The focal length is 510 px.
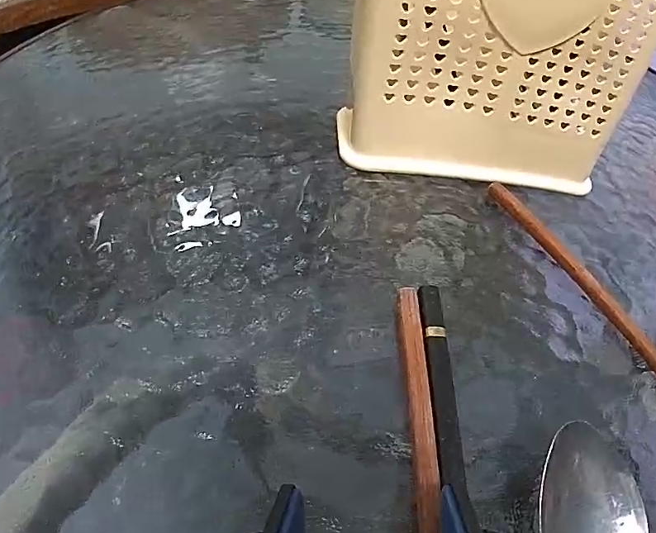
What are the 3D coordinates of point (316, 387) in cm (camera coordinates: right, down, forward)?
(-0.4, 3.7, 15.3)

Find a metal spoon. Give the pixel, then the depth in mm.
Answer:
(591, 521), 105 mm

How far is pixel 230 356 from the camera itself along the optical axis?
0.159 meters

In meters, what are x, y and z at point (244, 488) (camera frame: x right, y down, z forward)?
(-0.024, 0.060, 0.128)

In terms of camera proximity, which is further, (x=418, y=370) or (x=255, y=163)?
(x=255, y=163)

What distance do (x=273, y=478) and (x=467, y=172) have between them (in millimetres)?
170

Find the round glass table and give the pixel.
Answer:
[129,306]

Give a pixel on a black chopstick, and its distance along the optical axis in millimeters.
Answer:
[443,380], 152 millimeters

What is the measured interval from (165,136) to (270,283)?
0.124 metres

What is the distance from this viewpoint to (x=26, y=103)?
29.4 cm

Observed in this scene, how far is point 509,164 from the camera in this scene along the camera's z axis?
236mm

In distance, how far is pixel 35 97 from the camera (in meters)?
0.300

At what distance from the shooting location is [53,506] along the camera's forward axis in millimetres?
117

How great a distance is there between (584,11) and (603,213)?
0.367ft

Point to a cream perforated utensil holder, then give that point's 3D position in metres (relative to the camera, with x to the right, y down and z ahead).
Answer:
[525, 33], at (0.077, -0.100, 0.183)

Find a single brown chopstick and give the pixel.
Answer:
(608,314)

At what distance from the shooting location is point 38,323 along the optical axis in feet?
0.537

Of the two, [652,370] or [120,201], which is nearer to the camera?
[652,370]

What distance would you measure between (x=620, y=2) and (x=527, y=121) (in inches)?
2.93

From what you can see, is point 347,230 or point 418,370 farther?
point 347,230

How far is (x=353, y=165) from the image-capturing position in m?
0.236

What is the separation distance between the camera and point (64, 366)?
0.152 m
